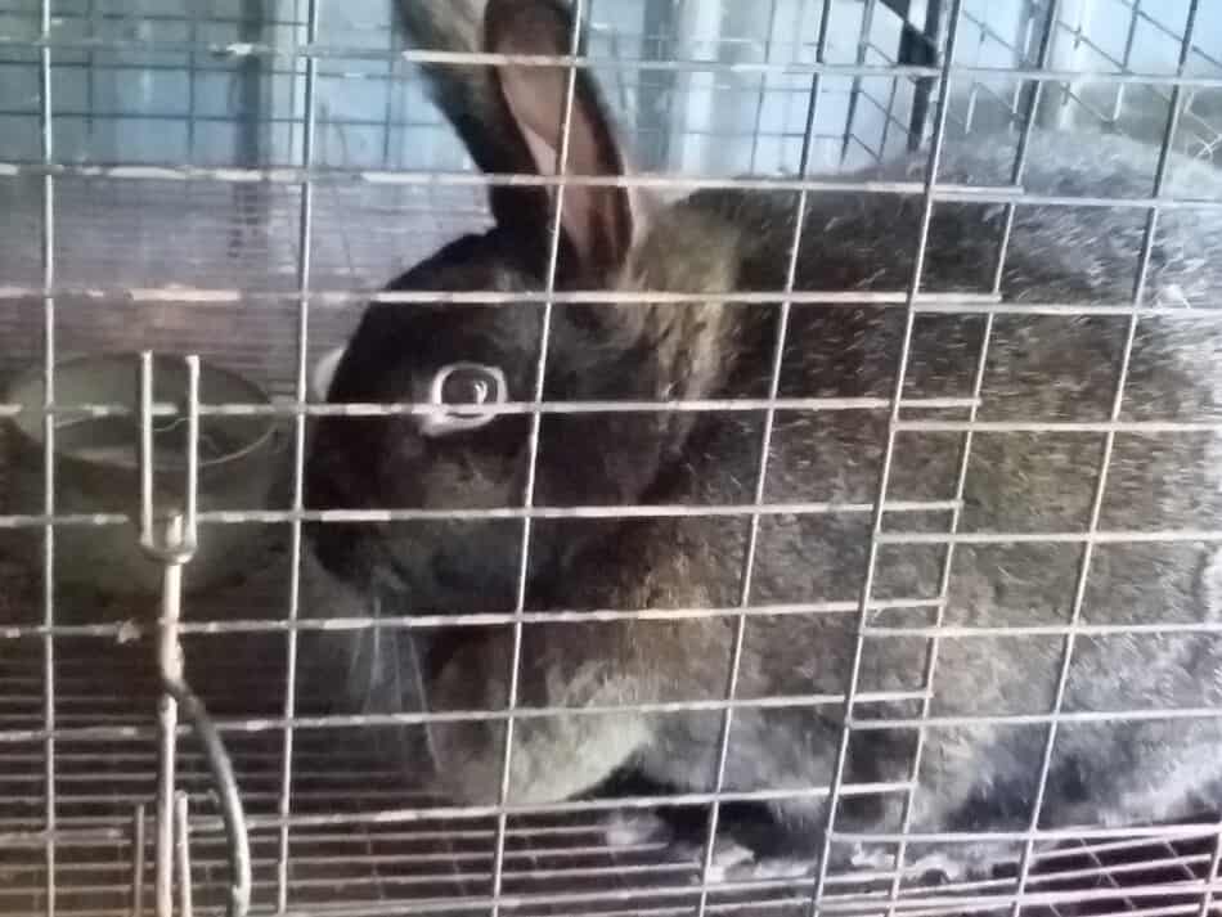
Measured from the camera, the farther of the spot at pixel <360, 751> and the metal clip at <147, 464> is the spot at pixel <360, 751>.
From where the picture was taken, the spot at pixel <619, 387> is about 28.9 inches away.
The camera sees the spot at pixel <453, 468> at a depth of 29.0 inches.
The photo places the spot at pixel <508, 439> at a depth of 29.0 inches.
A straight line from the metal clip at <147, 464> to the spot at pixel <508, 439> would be 6.9 inches long.
